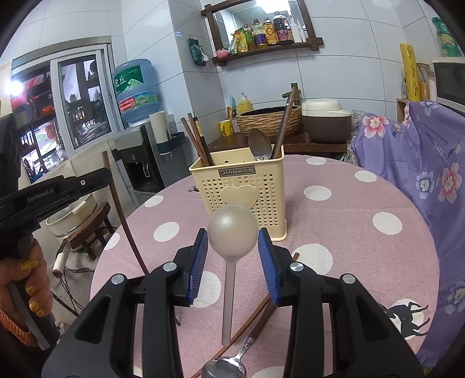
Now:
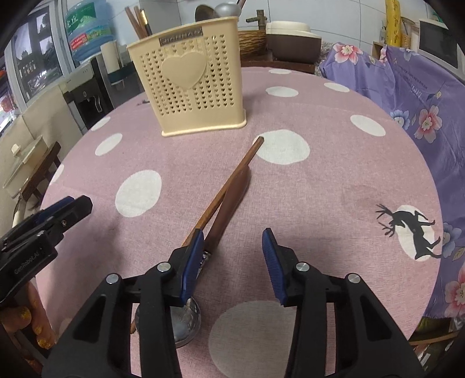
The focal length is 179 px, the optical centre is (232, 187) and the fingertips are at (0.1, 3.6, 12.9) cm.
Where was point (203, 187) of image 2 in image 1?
[252, 293]
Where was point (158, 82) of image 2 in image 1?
[217, 203]
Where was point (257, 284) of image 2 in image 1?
[280, 356]
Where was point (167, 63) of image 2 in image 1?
[225, 191]
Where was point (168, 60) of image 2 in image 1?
[227, 189]
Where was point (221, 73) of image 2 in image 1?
[269, 203]
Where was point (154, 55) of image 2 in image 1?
[214, 183]
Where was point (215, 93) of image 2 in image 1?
[263, 216]
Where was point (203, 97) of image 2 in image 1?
[253, 218]
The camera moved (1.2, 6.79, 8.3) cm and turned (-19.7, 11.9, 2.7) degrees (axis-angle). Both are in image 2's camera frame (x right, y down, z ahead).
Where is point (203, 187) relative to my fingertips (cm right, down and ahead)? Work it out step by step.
In image 1: (252, 293)
Lens distortion: too large to triangulate
Depth ≈ 18.2 cm
Right of the camera = (x - centre x) · depth / focal length = (203 - 232) · 18.2 / 179 = -2.9 cm
Down from the camera = (y - centre y) · depth / focal length = (187 - 187) · 18.2 / 179 = 0.0 cm
From the fingertips = (right, down, depth) - fingertips = (-2.9, 0.0, 18.2) - (0.1, 3.6, 12.9) = (-3.0, -3.6, 5.3) cm
Between the fingers? no
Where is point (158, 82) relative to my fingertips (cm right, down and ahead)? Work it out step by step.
In image 1: (217, 203)
Lens distortion: too large to triangulate
Depth ≈ 19.0 cm
Right of the camera ≈ -9.8 cm
Down from the camera ≈ -13.8 cm
From the fingertips = (right, down, depth) - fingertips = (-9.8, -13.8, 19.0) - (0.1, 3.6, 12.9) = (-9.9, -17.4, 6.1) cm
Between the fingers? no
